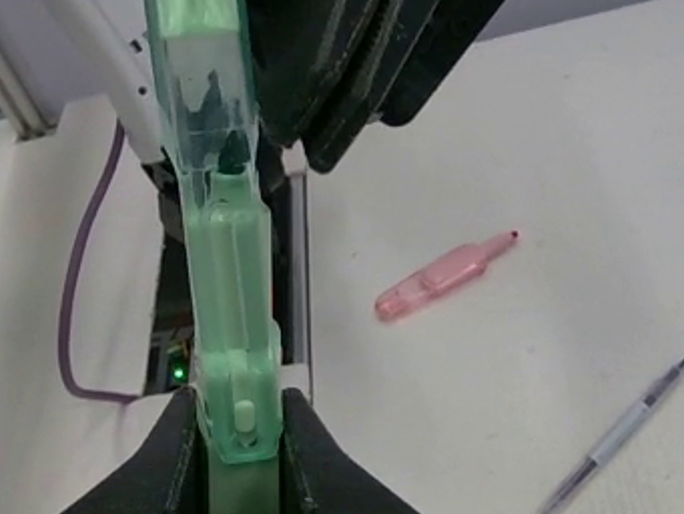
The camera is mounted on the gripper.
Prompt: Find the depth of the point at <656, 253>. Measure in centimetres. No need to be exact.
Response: 56

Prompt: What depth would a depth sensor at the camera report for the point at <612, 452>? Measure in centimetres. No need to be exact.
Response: 47

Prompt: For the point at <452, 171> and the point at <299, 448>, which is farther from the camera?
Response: point at <452, 171>

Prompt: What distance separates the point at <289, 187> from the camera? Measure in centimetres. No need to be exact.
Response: 69

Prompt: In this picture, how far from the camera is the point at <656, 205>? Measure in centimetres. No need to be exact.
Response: 59

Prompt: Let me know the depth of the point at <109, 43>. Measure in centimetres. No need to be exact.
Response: 47

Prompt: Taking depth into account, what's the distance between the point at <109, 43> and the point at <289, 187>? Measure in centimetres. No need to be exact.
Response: 25

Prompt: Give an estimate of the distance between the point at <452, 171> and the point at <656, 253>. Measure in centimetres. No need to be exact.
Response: 17

